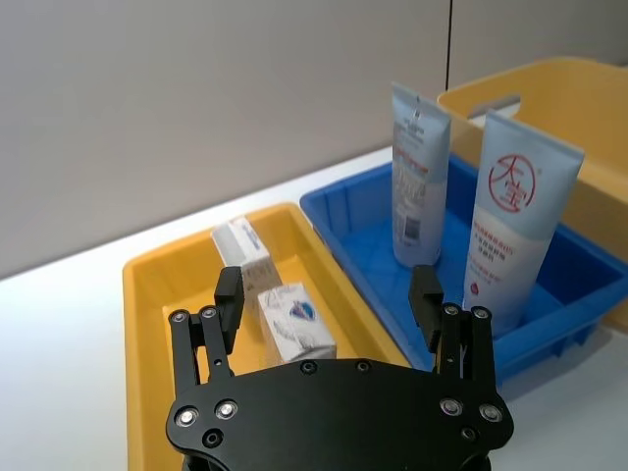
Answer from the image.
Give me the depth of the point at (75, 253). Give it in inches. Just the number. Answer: 19.3
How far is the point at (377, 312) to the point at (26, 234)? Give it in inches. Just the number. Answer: 16.7
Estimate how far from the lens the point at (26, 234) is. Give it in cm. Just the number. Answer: 44.9
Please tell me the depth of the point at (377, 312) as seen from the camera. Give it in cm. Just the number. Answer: 27.5
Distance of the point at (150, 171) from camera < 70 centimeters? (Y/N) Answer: Y.
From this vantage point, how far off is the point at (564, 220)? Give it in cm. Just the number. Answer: 30.5
